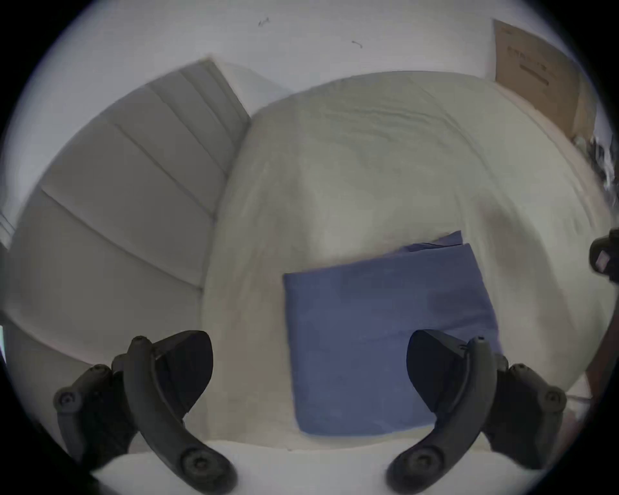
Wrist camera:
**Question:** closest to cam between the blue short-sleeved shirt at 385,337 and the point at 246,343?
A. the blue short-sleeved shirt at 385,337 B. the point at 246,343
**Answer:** A

